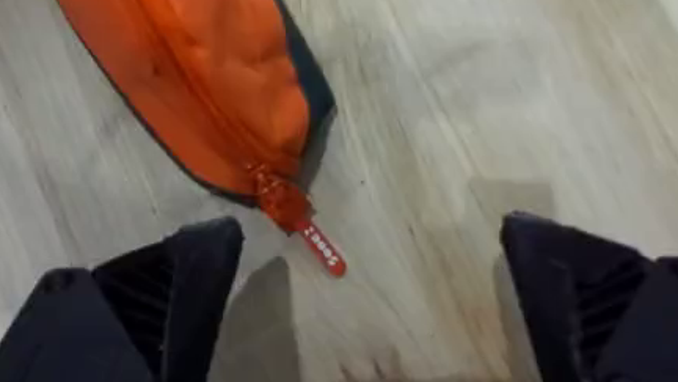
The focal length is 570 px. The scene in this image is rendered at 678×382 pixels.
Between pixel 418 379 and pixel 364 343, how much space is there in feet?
0.09

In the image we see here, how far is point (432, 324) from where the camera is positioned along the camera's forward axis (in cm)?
26.0

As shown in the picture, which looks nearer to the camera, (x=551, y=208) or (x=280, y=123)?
(x=280, y=123)

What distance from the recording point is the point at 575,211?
0.27 m

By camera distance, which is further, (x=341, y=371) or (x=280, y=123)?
(x=341, y=371)

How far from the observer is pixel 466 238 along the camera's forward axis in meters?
0.27

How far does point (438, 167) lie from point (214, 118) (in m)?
0.12

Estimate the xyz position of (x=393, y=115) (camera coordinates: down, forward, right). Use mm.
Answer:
(-37, 279, 27)

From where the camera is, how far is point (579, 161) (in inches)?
10.77

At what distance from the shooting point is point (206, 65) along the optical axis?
197 millimetres

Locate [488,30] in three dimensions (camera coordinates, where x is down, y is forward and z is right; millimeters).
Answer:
(-81, 287, 76)

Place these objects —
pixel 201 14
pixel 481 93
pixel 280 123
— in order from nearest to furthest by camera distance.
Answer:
pixel 201 14
pixel 280 123
pixel 481 93

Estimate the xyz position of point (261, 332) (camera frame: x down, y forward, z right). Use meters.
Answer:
(0.064, 0.261, -0.035)

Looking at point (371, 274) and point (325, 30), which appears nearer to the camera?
point (371, 274)

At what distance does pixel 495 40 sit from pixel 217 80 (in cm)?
15.3

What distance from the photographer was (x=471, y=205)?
10.64 inches

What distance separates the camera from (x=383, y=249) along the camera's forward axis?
0.876ft

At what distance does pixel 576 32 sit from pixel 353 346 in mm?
191

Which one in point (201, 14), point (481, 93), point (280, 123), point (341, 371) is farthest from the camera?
point (481, 93)

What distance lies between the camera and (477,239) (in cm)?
26.7

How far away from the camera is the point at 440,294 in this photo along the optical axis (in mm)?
262

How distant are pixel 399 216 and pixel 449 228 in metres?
0.02

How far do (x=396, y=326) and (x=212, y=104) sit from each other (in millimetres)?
129
